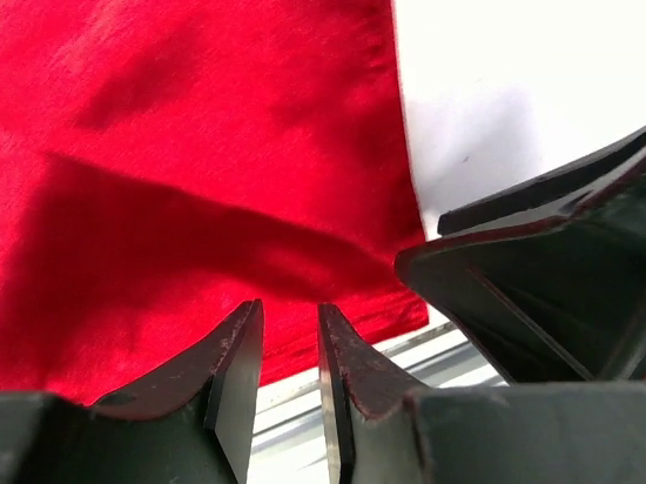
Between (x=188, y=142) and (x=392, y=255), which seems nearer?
(x=188, y=142)

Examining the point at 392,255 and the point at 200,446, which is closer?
the point at 200,446

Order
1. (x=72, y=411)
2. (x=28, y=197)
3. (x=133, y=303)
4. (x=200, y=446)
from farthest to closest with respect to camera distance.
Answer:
(x=133, y=303), (x=28, y=197), (x=200, y=446), (x=72, y=411)

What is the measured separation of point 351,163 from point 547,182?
0.227 feet

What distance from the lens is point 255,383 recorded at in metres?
0.131

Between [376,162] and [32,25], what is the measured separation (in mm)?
123

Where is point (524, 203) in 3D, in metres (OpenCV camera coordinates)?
(0.068, -0.013, 0.159)

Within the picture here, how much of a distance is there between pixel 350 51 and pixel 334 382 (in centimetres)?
12.1

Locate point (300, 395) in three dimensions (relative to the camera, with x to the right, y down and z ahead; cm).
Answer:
(-1.1, 7.6, 22.4)

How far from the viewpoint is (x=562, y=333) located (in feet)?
0.407

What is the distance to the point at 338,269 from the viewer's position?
0.199 metres

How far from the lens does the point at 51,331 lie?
0.595 feet

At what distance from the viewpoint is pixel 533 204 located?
15.6 cm

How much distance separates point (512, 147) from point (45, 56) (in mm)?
176

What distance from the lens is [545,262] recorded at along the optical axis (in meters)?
0.120

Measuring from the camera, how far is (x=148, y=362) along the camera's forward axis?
0.197 metres

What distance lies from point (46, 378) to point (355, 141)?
0.535 ft

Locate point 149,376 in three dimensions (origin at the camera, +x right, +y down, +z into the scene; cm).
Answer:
(-3.3, 2.6, 8.6)

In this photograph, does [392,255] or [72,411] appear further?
[392,255]

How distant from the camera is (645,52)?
0.192 metres

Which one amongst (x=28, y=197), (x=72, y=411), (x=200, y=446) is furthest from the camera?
(x=28, y=197)

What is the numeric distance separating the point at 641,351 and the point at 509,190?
0.073 m

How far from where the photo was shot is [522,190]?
0.160 meters
